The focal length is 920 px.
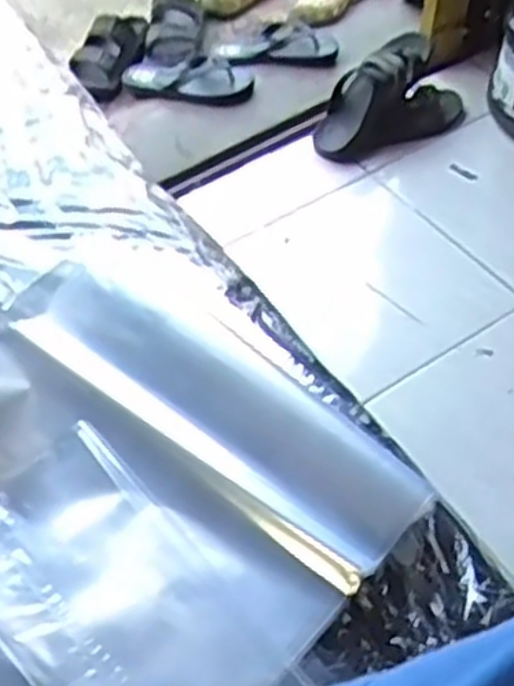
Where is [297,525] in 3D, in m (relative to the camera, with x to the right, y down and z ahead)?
(0.025, 0.111, 0.546)

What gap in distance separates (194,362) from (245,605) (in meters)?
0.186

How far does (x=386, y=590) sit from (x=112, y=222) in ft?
1.302

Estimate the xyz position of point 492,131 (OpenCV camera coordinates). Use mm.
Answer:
(447, -392, 1810)

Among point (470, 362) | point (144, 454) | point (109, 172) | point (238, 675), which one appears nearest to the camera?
point (238, 675)

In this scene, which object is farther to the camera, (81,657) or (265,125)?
(265,125)

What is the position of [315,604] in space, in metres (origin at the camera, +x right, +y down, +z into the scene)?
(0.033, 0.150, 0.510)

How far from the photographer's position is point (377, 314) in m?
1.552

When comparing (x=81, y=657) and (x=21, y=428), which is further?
(x=21, y=428)

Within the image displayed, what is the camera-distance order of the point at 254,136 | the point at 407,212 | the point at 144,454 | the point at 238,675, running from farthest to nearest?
the point at 254,136 > the point at 407,212 > the point at 144,454 > the point at 238,675

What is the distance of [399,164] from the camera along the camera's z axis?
1776 millimetres

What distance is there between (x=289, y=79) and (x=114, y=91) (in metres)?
0.353

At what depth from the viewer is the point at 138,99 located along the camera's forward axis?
76.98 inches

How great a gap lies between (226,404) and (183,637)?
16.2 cm

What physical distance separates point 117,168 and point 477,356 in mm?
796

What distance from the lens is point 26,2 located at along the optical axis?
7.452ft

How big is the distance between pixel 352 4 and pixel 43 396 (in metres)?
1.786

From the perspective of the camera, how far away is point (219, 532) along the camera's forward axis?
53.8 centimetres

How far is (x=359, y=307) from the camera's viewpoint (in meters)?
1.568

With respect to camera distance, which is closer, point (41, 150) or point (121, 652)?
point (121, 652)

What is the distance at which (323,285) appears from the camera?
1597mm

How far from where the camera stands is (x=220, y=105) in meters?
1.974

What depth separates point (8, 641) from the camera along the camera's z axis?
0.507 metres
